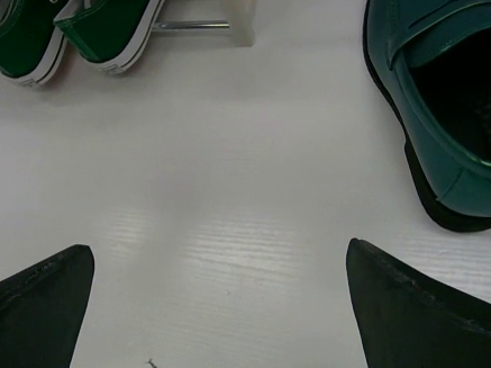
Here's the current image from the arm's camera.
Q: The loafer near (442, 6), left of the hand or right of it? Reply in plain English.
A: Right, no doubt.
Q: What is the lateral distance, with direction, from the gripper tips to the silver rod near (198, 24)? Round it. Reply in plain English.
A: 3 cm to the left, roughly.
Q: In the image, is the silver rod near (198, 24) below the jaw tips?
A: No.
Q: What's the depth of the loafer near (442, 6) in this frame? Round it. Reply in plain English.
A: About 33 cm.
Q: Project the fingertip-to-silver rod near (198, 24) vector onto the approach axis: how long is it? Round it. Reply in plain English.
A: Approximately 36 cm.
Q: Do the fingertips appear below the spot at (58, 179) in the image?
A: Yes.
